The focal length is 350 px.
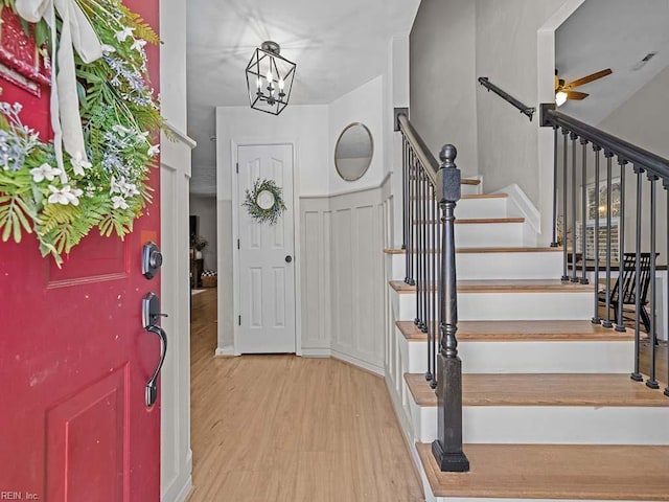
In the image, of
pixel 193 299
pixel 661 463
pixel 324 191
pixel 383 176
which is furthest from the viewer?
pixel 193 299

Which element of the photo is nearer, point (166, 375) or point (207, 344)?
point (166, 375)

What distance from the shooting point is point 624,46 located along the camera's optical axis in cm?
393

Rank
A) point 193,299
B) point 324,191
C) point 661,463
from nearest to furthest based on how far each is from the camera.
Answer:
point 661,463, point 324,191, point 193,299

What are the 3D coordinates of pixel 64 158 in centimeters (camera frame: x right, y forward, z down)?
(-51, 66, -17)

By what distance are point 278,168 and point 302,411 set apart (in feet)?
7.60

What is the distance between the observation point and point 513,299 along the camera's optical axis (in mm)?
1832

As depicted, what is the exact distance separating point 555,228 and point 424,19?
103 inches

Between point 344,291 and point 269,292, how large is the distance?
0.79 metres

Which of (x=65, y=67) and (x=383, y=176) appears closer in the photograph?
(x=65, y=67)

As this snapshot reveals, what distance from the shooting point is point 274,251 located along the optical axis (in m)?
3.58

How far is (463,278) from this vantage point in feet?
7.11

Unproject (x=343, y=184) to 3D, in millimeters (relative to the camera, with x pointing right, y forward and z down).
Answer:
(86, 3393, -642)

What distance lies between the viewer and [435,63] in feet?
12.0

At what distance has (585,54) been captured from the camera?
402 centimetres

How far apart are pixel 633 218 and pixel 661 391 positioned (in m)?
4.25

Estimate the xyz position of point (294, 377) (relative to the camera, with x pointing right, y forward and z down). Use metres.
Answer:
(-0.34, 2.93, 1.05)

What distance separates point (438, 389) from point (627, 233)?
199 inches

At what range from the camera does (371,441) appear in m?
1.93

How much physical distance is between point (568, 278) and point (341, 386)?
1.72 meters

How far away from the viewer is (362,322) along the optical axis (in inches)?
125

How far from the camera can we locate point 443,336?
1.26 meters
